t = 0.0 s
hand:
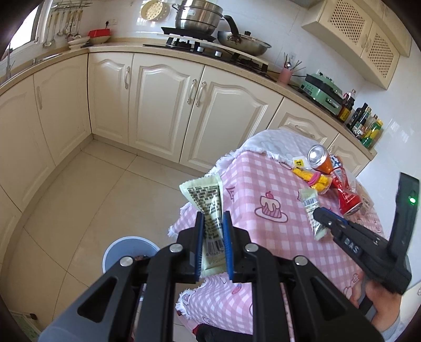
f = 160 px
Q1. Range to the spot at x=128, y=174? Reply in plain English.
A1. The spot at x=128, y=174 sits 100.0 cm from the camera.

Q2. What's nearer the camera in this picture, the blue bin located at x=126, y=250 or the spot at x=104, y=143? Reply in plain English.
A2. Weighing the blue bin located at x=126, y=250 against the spot at x=104, y=143 for camera distance, the nearer is the blue bin located at x=126, y=250.

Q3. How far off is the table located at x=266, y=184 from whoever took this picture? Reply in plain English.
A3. The table located at x=266, y=184 lies at roughly 24.1 cm from the camera.

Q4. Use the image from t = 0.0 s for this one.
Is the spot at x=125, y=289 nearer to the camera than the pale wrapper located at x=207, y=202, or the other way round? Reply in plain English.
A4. Measured from the camera, the closer of the pale wrapper located at x=207, y=202 and the spot at x=125, y=289 is the spot at x=125, y=289.

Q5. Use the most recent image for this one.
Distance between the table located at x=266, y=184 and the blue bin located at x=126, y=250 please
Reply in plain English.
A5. A string stretched from the table located at x=266, y=184 to the blue bin located at x=126, y=250 would measure 59.1 cm.

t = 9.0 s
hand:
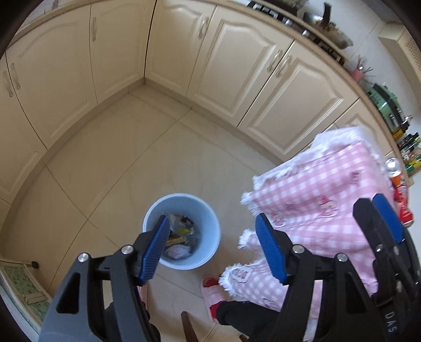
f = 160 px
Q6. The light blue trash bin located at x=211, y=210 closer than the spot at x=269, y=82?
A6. yes

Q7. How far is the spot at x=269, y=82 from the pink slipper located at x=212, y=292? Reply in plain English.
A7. The estimated distance from the pink slipper located at x=212, y=292 to the spot at x=269, y=82 is 101.0 cm.

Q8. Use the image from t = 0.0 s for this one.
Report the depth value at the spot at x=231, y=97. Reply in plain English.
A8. The spot at x=231, y=97 appears at a camera distance of 72.3 cm.

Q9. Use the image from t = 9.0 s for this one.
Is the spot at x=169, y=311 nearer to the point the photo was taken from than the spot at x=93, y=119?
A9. yes

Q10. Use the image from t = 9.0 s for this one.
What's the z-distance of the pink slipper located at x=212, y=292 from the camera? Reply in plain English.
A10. The distance between the camera and the pink slipper located at x=212, y=292 comes out to 55.8 cm.

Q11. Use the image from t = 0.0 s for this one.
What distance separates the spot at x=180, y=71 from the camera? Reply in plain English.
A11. The spot at x=180, y=71 has a depth from the camera of 66.4 cm.

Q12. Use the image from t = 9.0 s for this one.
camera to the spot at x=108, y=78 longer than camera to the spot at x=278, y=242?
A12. yes

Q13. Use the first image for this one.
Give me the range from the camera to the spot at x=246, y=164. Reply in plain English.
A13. The image puts the spot at x=246, y=164 at a depth of 26.0 cm.

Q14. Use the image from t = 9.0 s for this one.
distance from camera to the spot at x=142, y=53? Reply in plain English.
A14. Looking through the camera, the spot at x=142, y=53 is about 78.3 cm away.

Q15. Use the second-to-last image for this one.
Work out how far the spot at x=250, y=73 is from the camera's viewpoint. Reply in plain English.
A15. The spot at x=250, y=73 is at a depth of 61.6 cm.

